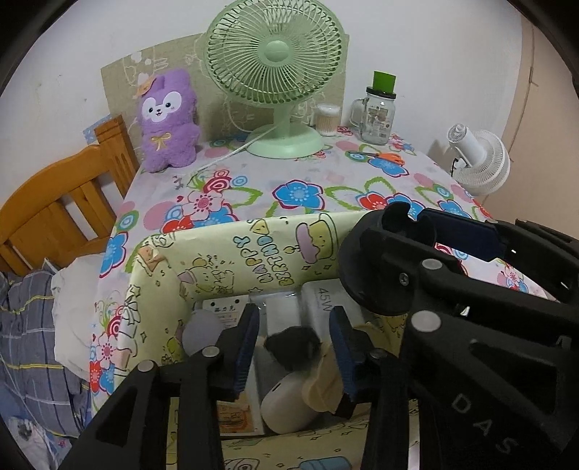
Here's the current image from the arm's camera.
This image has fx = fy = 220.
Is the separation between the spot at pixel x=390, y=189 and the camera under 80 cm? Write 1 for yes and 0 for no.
1
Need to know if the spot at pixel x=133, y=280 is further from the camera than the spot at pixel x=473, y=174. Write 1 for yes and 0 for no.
0
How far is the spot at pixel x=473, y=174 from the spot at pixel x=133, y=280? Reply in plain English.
Roughly 93.8 cm in a straight line.
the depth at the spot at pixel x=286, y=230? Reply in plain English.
Close to 15.4 cm.
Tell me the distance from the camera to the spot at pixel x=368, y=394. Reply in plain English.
Roughly 6.3 cm from the viewpoint.
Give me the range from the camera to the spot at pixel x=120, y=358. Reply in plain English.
Maybe 8.5 cm.
